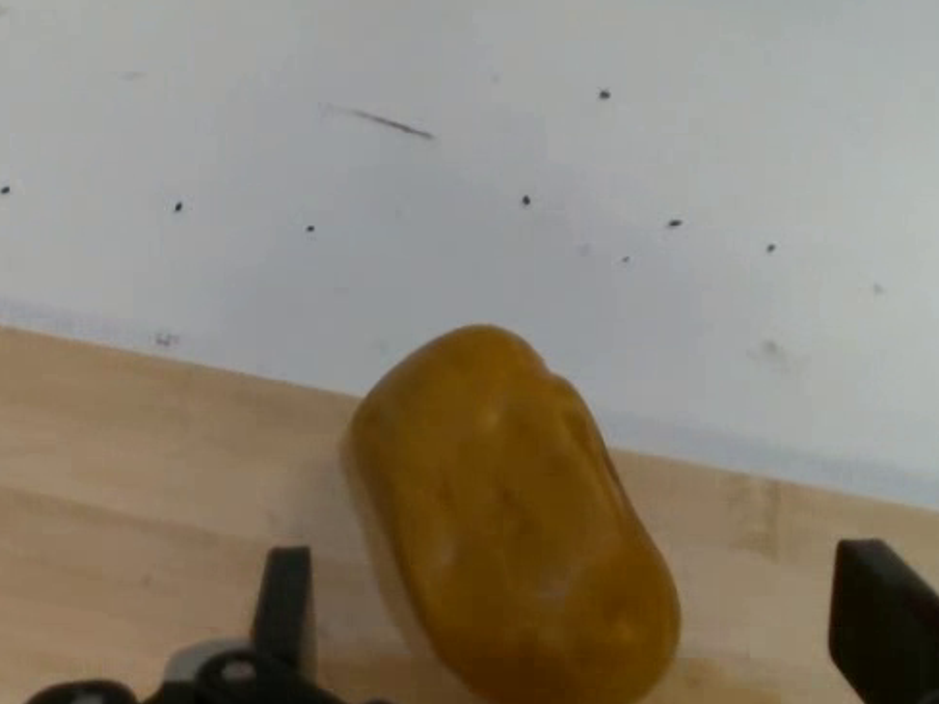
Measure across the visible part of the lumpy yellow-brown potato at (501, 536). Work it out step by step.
True size ~ 5.2 cm
Edge pixels: (406, 584), (618, 478)
Size in the image = sqrt((618 - 406)**2 + (584 - 478)**2) = 237 px
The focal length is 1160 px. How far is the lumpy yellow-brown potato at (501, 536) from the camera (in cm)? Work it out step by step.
Depth = focal length * true size / size in the image = 1160 * 5.2 / 237 = 25.5 cm
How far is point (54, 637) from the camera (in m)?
0.306
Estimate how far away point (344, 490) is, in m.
0.314
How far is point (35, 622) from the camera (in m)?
0.308
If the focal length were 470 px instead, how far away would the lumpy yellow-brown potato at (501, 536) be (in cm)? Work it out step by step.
Depth = focal length * true size / size in the image = 470 * 5.2 / 237 = 10.3 cm
